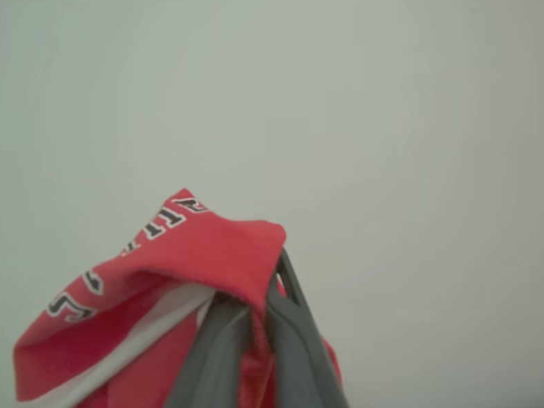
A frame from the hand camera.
Say the depth of the point at (130, 163). No need to be exact.
~40 cm.
Find out if the point at (12, 92) is farther than 16 cm from the camera
Reply YES or NO.
YES.
Which is farther away in this picture, the point at (16, 58) or the point at (327, 26)?
The point at (327, 26).
At what distance from the camera does the point at (21, 21) appear? No need to be exact.
~37 cm.
What distance is the point at (76, 107) from the camera at? No need to be exact.
~38 cm.
Is the point at (71, 225) less than 66 cm away from where the picture was taken? Reply YES or NO.
YES.
Give an estimate of the distance between the point at (76, 107) and the point at (71, 225). No need to be exact.
~14 cm.
